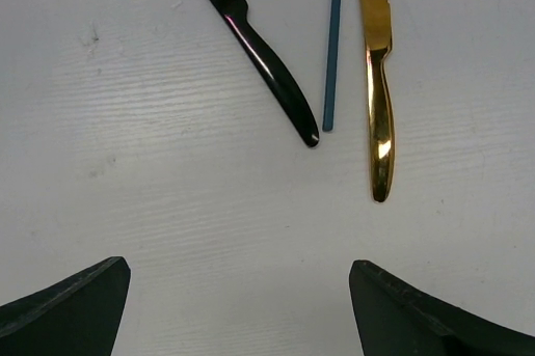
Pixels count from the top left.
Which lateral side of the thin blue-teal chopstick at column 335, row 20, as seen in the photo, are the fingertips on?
left

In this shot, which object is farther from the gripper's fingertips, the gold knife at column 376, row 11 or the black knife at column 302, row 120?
gold knife

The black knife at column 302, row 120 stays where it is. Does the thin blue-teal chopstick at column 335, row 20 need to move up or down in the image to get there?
down

